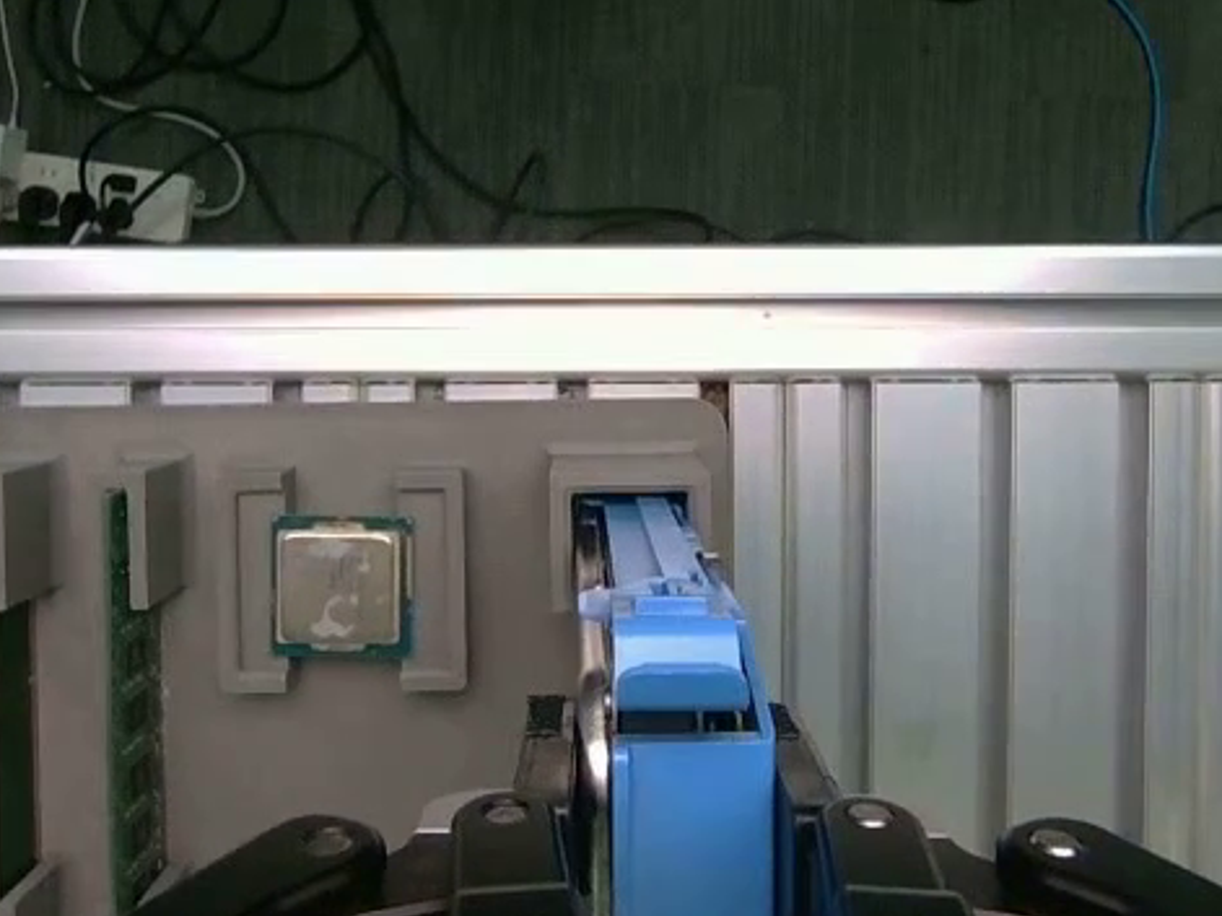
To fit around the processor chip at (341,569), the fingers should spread 3.4 cm.
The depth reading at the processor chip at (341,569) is 26.8 cm.
